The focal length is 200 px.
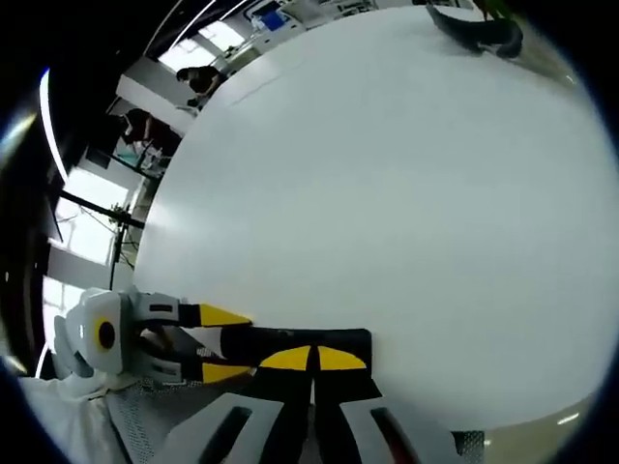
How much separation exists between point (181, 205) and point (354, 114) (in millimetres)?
408

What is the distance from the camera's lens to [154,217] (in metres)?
0.56

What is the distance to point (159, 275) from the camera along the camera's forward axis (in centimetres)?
37.5

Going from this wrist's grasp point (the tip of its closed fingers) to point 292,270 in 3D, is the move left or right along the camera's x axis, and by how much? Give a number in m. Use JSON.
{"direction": "left", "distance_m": 0.028}

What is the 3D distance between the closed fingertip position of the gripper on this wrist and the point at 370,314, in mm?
32

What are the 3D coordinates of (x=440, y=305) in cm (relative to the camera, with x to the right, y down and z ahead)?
(8.3, 3.7, 10.8)

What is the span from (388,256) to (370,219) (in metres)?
0.03

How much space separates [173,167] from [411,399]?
0.89 meters

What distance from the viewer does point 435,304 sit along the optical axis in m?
0.11

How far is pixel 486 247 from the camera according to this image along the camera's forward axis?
0.324 feet

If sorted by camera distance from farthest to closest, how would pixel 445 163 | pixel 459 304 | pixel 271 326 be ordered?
1. pixel 271 326
2. pixel 445 163
3. pixel 459 304

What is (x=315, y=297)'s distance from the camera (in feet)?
0.52

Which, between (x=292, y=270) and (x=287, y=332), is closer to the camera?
(x=287, y=332)

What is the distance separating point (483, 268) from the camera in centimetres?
9.8

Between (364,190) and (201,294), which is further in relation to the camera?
(201,294)

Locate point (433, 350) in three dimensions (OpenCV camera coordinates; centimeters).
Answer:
(7.9, 6.5, 10.2)

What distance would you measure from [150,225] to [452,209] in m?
0.82

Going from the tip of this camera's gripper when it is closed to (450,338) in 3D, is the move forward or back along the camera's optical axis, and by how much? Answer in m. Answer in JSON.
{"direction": "back", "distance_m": 0.030}

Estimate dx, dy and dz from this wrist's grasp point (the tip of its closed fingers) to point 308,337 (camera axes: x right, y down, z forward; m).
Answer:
(-0.013, 0.007, 0.005)

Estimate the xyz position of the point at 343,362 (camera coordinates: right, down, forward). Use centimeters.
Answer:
(1.5, 5.4, 8.4)

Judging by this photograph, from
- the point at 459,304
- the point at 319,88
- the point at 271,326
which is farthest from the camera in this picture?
the point at 319,88

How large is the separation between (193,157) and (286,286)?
1.718ft

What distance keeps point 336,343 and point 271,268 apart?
9.9 cm

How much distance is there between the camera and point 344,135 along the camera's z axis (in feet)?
0.62

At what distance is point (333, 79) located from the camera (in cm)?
23.8

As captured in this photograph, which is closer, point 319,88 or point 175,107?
point 319,88

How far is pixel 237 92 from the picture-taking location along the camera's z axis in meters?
0.50
